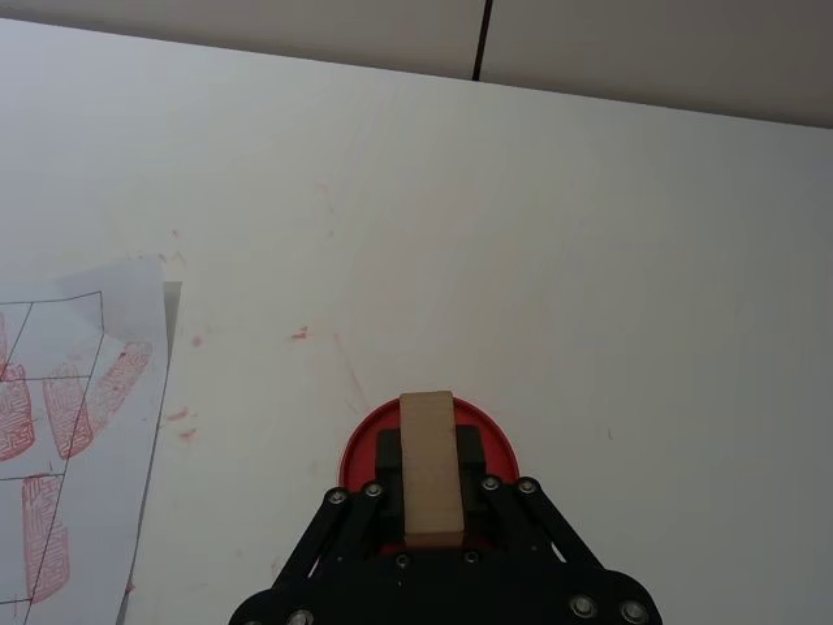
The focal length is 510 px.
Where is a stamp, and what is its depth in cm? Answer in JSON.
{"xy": [44, 533], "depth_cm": 17.2}
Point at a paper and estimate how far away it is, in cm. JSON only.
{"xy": [82, 337], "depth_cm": 21.4}
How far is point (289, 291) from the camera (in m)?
0.237
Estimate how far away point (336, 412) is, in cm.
20.5
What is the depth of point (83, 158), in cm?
27.1
